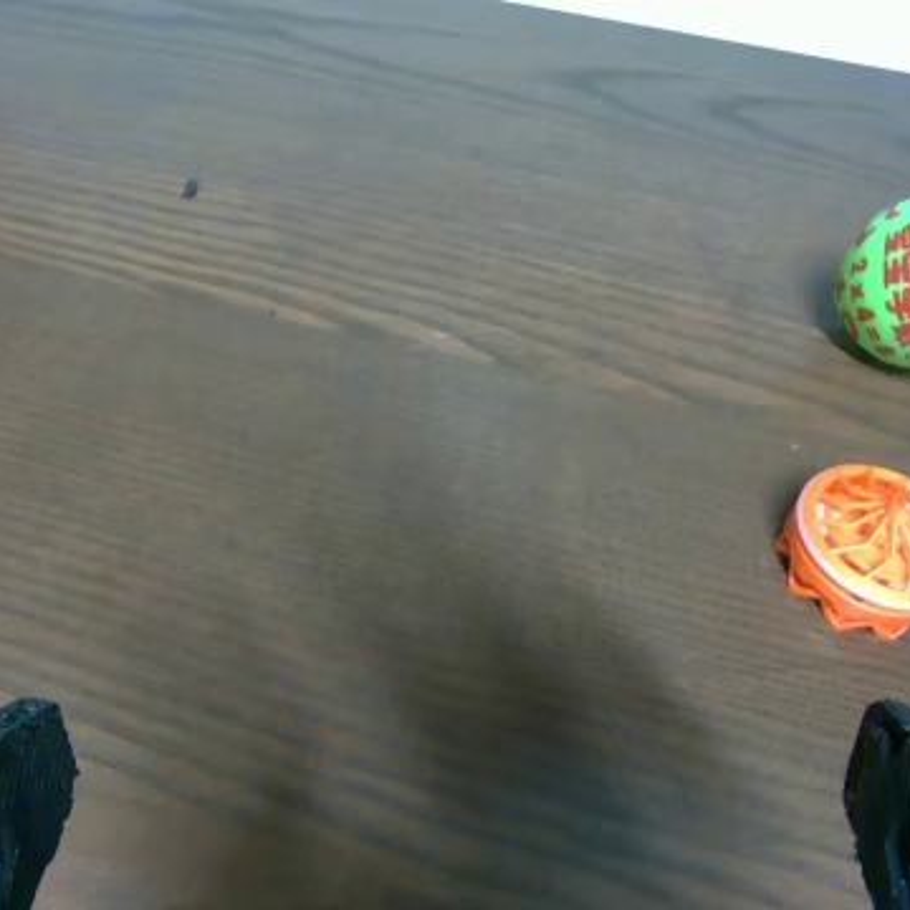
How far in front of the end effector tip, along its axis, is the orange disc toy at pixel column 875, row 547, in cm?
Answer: 13.6 cm.
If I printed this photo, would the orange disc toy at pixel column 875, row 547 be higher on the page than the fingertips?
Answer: Yes.
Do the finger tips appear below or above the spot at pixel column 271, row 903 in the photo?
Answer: Above.
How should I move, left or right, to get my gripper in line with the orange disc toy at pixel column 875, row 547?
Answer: Right.
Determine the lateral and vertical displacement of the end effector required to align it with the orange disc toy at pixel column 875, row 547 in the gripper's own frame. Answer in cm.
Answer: 12.8 cm right; 5.8 cm down.
